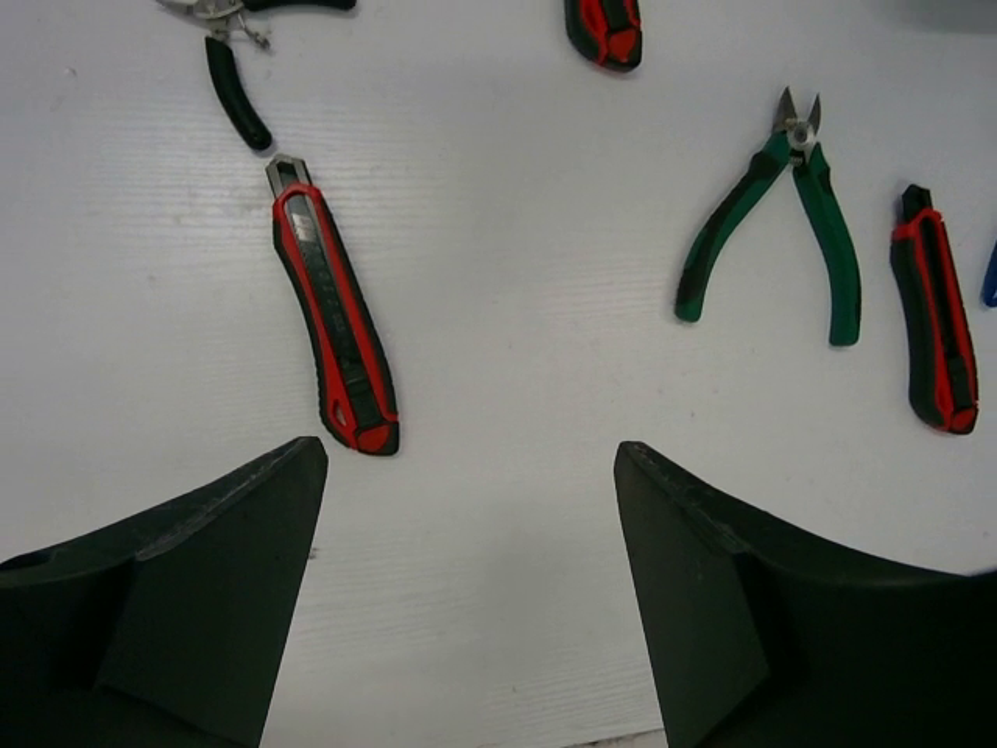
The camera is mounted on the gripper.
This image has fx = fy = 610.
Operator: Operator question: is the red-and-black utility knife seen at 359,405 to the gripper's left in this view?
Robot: yes
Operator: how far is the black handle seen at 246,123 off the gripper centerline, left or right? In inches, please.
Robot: Close to 4.6in to the left.
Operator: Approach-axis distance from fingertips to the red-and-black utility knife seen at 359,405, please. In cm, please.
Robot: That'd be 10.6cm.
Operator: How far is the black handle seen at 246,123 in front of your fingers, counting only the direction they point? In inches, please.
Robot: It's 8.2in.
